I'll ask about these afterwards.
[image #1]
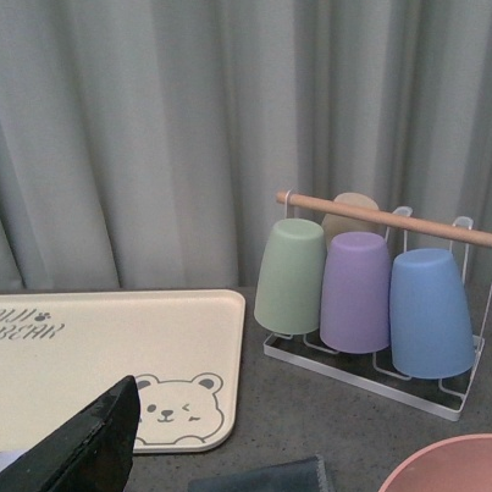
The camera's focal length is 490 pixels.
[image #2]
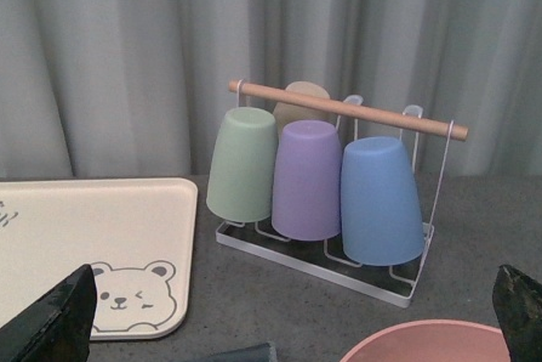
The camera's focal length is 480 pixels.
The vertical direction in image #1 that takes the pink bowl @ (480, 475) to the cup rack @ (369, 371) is up.
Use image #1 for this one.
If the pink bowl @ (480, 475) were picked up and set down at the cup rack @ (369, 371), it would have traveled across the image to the left.
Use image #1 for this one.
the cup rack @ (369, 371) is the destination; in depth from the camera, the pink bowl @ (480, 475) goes farther
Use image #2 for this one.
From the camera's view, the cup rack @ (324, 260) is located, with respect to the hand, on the right.
